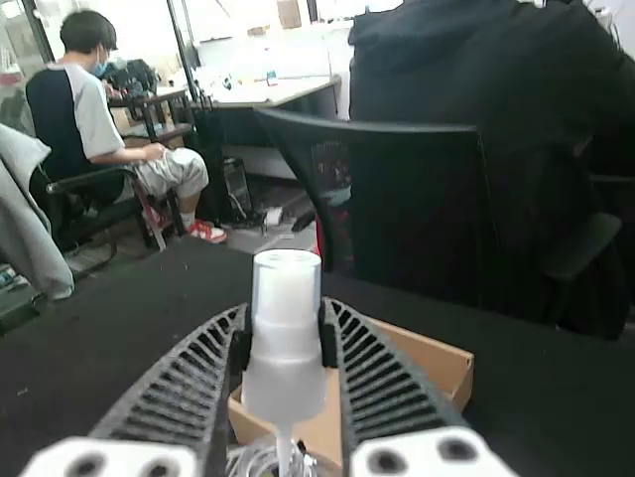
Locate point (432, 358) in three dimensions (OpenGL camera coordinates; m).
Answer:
(0.107, -0.110, -0.403)

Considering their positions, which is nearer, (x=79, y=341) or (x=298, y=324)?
(x=298, y=324)

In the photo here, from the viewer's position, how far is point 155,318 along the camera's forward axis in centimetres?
60.0

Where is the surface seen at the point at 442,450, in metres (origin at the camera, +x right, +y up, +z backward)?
(0.022, -0.037, -0.078)

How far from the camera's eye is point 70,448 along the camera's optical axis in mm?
76

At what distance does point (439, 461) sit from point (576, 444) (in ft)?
1.170

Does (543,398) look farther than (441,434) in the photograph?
Yes

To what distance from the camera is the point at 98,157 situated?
1712 mm

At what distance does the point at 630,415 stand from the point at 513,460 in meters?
0.109

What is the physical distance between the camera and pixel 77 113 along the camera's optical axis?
1.645m

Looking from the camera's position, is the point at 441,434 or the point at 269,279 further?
the point at 269,279

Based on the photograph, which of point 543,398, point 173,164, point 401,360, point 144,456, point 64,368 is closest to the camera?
point 144,456

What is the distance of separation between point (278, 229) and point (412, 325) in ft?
5.850

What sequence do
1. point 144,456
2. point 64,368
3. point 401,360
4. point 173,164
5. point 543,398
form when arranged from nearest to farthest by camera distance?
point 144,456, point 401,360, point 543,398, point 64,368, point 173,164

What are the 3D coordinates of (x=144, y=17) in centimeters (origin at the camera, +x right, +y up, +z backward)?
(-99.8, 129.6, -270.7)

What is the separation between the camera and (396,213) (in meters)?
0.724

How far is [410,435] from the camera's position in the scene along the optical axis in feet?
0.267

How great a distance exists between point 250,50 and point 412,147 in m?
2.251

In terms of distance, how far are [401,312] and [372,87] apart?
40.2 centimetres

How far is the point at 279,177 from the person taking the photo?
2734 millimetres

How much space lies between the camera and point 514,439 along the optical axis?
36.2cm

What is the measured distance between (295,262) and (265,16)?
8.684 feet

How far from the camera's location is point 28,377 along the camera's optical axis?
1.745 feet
